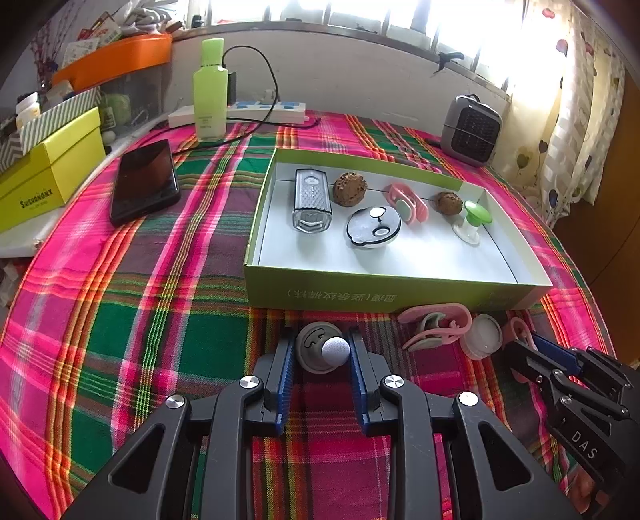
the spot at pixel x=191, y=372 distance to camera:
4.3 inches
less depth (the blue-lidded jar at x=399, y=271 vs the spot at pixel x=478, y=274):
no blue-lidded jar in this image
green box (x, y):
x=400, y=293
